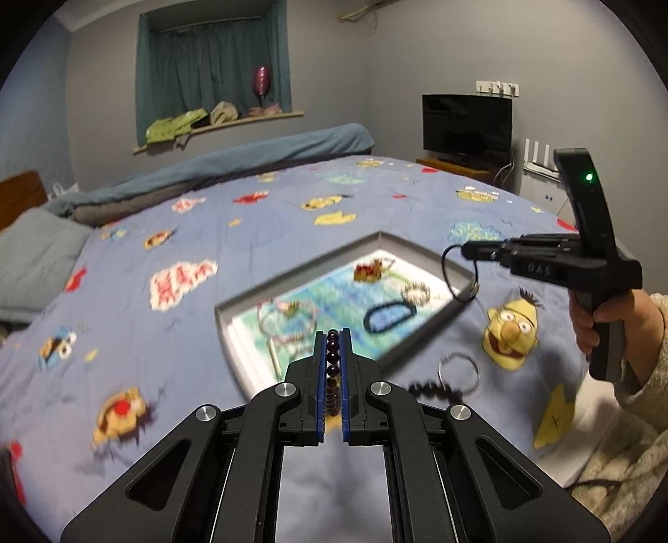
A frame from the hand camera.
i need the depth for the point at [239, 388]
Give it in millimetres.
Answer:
243 mm
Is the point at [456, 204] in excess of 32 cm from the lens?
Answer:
Yes
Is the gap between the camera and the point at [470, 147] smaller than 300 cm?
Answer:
Yes
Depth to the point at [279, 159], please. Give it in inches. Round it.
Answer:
46 in
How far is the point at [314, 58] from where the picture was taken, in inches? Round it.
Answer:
73 in
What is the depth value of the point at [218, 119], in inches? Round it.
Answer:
74 in
